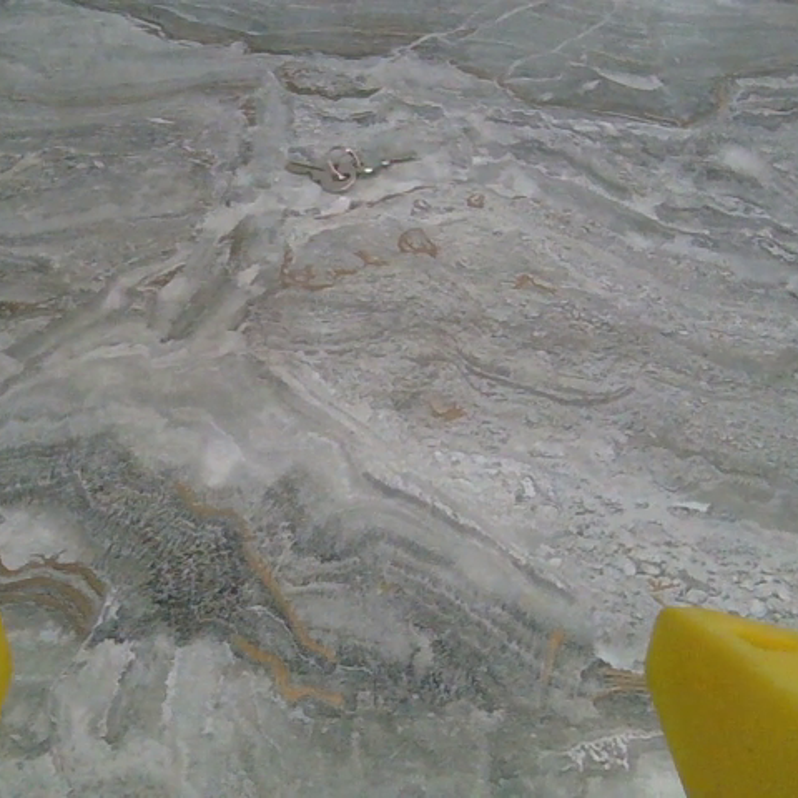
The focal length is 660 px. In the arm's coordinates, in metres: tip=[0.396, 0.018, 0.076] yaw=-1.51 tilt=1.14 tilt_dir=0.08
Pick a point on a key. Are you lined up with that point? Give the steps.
Key: at (344, 167)
Where the gripper would land if it went straight down: (332, 740)
Error right in the image ≈ 0.007 m
Error up in the image ≈ 0.209 m
Image right, in the arm's axes = (cos(yaw), sin(yaw)) = (cos(-1.51), sin(-1.51)) = (0.061, -0.998)
Image up, in the arm's axes = (-sin(yaw), cos(yaw)) = (0.998, 0.061)
Move = error right × image right + error up × image up = 0.007 × (0.061, -0.998) + 0.209 × (0.998, 0.061) = (0.209, 0.006) m
New position = tip + move = (0.396, 0.018) + (0.209, 0.006) = (0.605, 0.024) m
Distance to move = √(0.209² + 0.006²) = 0.209 m
Lined up (within 0.02 m)? 0.209 ≥ 0.02, so no
